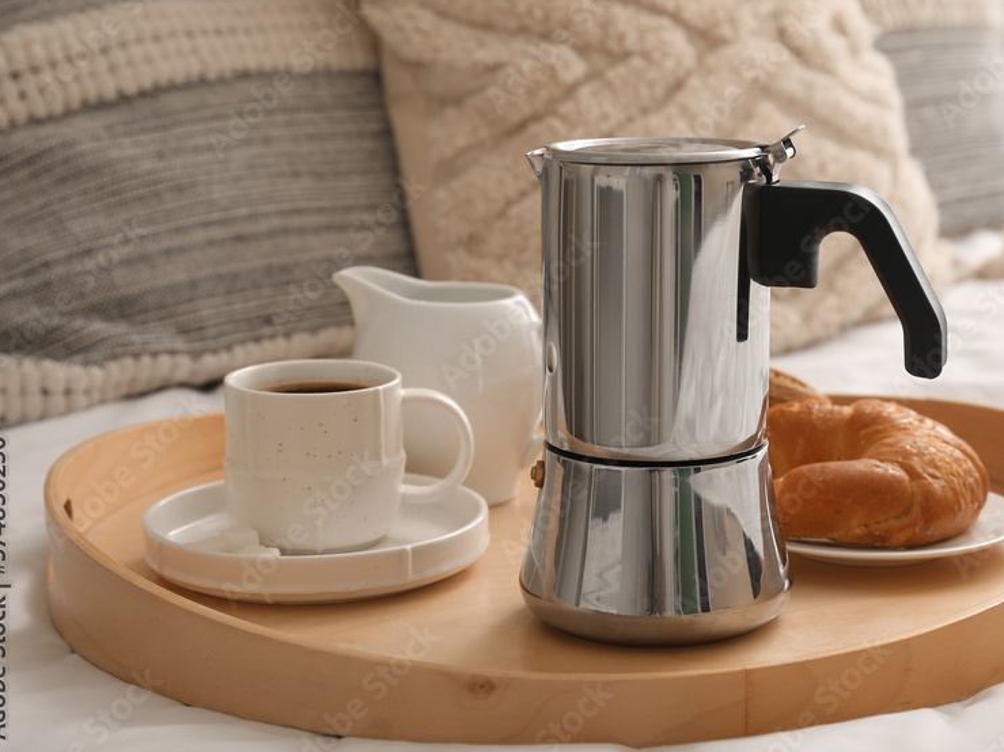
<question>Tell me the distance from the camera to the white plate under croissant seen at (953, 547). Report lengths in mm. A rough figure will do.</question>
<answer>722</answer>
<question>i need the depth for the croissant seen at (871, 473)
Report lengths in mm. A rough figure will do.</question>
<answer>722</answer>
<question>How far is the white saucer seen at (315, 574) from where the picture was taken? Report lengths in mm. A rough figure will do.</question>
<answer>691</answer>
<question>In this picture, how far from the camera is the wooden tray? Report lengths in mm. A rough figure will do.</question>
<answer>642</answer>
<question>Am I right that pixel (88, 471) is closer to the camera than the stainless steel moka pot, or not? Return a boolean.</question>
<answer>False</answer>
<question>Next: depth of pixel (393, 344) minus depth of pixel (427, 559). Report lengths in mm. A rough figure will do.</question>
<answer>110</answer>
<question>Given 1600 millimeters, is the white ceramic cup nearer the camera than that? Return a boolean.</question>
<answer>True</answer>
